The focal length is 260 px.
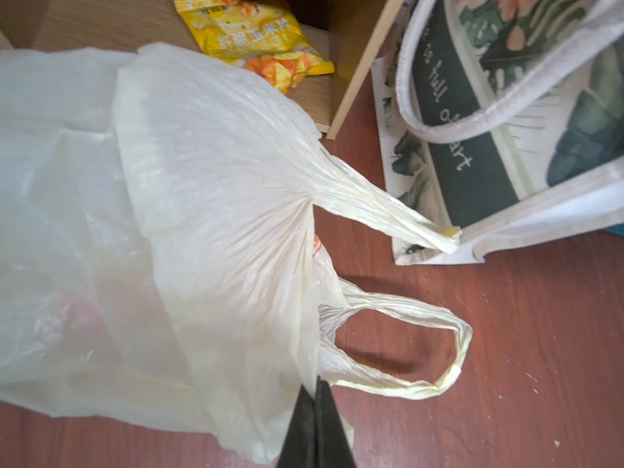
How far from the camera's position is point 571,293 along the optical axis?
1.253ft

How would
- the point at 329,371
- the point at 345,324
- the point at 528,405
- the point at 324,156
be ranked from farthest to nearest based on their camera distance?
the point at 528,405 > the point at 345,324 > the point at 329,371 > the point at 324,156

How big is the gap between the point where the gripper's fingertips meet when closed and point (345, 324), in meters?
0.191

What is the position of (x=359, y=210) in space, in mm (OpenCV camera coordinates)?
(28, -13, 155)

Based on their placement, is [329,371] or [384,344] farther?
[384,344]

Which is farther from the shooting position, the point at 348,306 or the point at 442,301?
the point at 442,301

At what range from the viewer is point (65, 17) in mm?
280

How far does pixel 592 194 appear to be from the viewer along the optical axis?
6.47 inches

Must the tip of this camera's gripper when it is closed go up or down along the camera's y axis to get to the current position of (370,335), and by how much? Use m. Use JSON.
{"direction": "down", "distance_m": 0.049}

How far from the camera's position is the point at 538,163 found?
183mm

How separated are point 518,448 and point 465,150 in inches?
12.57

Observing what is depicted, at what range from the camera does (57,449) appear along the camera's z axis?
0.192m

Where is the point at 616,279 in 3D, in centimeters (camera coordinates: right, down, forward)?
(49.8, 6.9, 41.8)

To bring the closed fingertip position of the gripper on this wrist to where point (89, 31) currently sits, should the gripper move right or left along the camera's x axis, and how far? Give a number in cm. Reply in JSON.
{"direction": "left", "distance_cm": 23.2}

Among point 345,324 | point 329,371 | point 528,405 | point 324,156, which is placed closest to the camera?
point 324,156

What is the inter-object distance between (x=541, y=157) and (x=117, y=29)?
415 millimetres

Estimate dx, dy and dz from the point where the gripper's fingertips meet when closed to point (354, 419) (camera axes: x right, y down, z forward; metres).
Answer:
(0.041, 0.116, 0.159)

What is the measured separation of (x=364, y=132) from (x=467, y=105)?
15.7 centimetres

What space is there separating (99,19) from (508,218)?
437mm

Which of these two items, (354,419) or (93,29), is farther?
(93,29)

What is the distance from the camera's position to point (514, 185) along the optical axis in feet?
0.635

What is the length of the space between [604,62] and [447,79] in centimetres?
11.0

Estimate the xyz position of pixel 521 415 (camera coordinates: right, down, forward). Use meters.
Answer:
(0.249, 0.202, 0.300)

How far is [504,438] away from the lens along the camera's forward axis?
0.286 meters

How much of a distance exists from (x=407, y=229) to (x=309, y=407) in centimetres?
12.2

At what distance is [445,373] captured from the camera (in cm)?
27.9

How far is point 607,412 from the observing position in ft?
1.095
